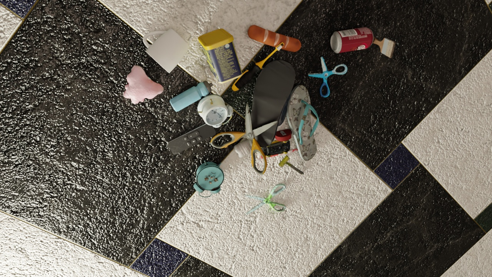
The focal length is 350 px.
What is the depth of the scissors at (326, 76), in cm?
111.1
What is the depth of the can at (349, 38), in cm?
105.2
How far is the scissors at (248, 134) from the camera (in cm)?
106.4
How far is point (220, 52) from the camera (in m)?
0.897
